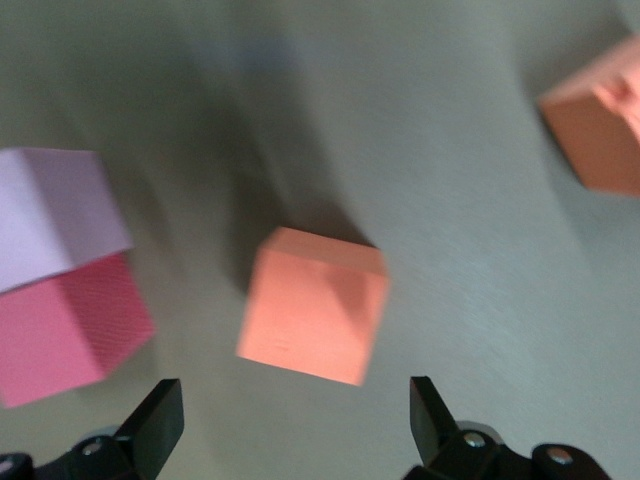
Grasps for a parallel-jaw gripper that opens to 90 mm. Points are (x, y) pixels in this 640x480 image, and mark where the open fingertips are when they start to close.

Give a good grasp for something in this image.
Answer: [[243, 279], [387, 315]]

